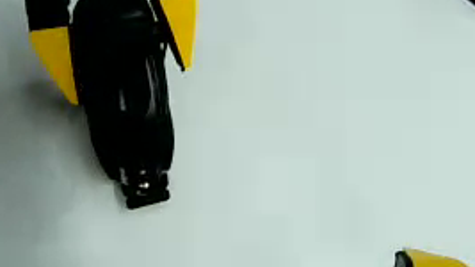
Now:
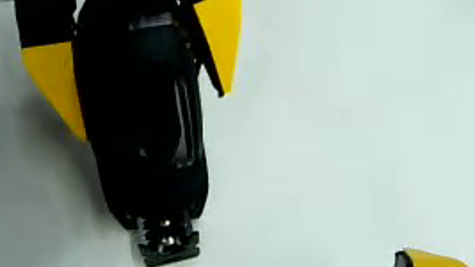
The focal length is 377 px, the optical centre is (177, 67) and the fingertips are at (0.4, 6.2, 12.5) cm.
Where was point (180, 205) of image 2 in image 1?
[154, 158]
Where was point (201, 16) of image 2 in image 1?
[166, 8]
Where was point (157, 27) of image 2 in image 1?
[132, 18]
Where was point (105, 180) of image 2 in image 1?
[94, 134]
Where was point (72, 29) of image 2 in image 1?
[67, 18]
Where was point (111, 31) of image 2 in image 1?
[95, 22]
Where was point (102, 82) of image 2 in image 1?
[90, 58]
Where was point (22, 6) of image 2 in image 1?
out of view
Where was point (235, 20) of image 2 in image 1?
[192, 11]
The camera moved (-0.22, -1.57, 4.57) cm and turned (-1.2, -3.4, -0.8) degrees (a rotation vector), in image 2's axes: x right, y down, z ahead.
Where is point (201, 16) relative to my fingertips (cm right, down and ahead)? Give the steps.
Match in image 1: (166, 8)
Lens distortion: too large to triangulate
Depth by eye: about 15.1 cm
Right of the camera = (x - centre x) * depth / focal length = (201 - 177) * 15.1 / 377 = 1.0 cm
Down from the camera = (y - centre y) * depth / focal length = (16 - 67) * 15.1 / 377 = -2.0 cm
Offset = (right, down, depth) - fingertips = (1.0, -2.0, 15.1) - (0.4, 6.2, 12.5) = (0.6, -8.2, 2.6) cm
Would closing now pinch that exact spot? no
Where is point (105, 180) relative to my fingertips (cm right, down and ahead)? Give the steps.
Match in image 1: (94, 134)
Lens distortion: small
With the camera's turn undone = (94, 134) rotated by (1.2, 3.4, 0.8) degrees = (117, 124)
Shift in y = 124 - 180 = -56 px
Pixels from centre = 124 - 67 = 57 px
Depth = (focal length * move down - pixels from centre * move ahead) / shift = (377 * (-1.57) - 57 * 4.57) / (-56) = (-591.89 - 260.49) / (-56) = -852.38 / (-56) = 15.2 cm
Right of the camera: about -3.0 cm
Down from the camera: about 4.8 cm
Offset = (right, down, depth) - fingertips = (-3.0, 4.8, 15.2) - (0.4, 6.2, 12.5) = (-3.4, -1.4, 2.7) cm
Would closing now pinch that exact spot? no
